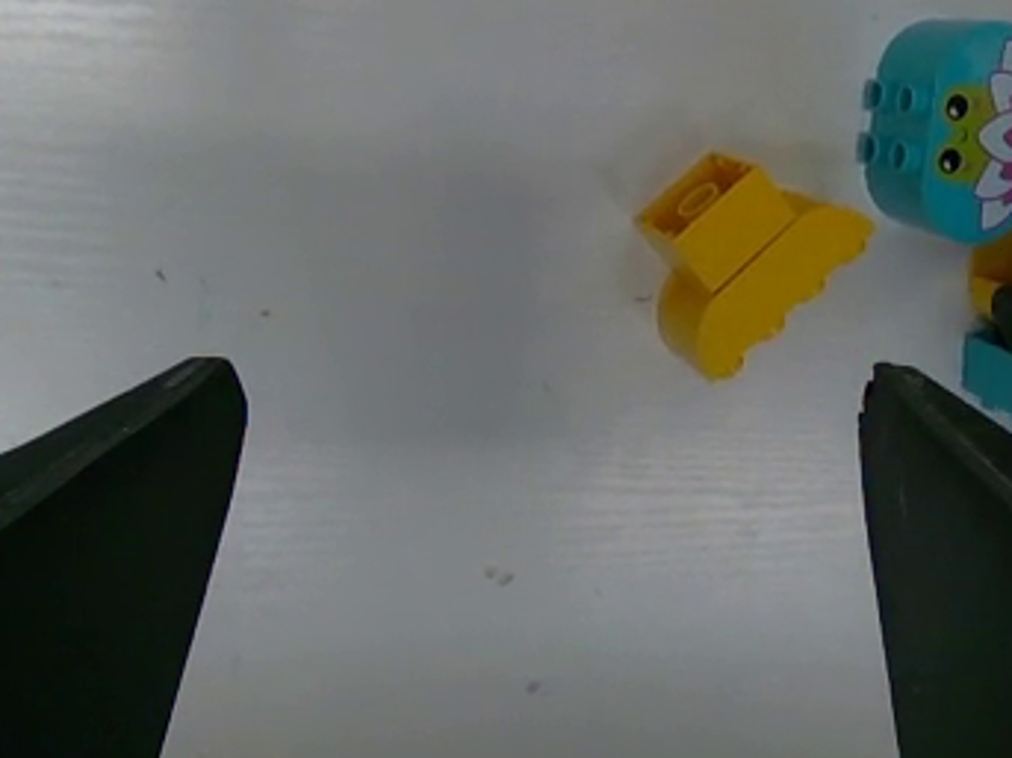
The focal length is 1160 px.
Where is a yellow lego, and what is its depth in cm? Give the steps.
Pixel: (753, 249)
Endpoints: (659, 321), (791, 195)
Size in the image = √((791 − 659)² + (321 − 195)²) = 182 px
Real size ≈ 5.4 cm
Depth = focal length × real size / size in the image = 1160 × 5.4 / 182 = 34.4 cm
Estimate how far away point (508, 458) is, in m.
0.339
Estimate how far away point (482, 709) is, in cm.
35.5
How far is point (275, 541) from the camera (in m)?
0.324
